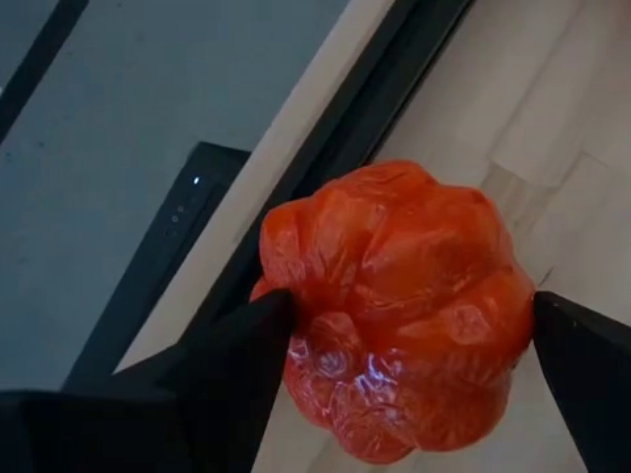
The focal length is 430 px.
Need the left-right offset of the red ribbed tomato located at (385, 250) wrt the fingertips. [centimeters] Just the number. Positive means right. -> -0.9
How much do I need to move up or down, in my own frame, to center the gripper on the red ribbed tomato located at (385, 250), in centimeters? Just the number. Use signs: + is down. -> -2.2
